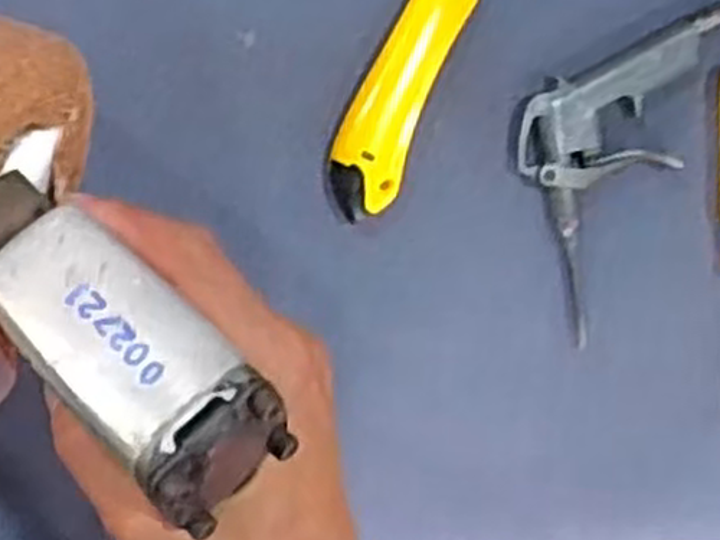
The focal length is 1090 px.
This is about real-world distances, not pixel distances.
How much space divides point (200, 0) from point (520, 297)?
9.13 inches

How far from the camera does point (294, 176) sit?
54.5 centimetres

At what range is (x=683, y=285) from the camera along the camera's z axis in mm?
624

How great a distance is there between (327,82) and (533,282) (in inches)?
6.17

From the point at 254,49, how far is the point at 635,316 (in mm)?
255

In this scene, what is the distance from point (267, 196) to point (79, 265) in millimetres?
252

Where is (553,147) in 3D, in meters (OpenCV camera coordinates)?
(0.098, -0.065, 0.580)

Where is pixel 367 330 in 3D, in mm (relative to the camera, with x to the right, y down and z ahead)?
(2, 30, 583)

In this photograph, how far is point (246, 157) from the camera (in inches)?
21.11

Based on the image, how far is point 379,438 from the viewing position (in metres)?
0.60

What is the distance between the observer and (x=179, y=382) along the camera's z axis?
278 mm

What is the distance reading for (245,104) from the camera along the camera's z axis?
1.751 feet

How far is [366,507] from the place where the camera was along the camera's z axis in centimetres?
60.9

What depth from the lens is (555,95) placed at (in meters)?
0.58

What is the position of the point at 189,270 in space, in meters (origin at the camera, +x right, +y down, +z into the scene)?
(-0.052, 0.000, 0.321)

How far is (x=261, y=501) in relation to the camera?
0.32 metres
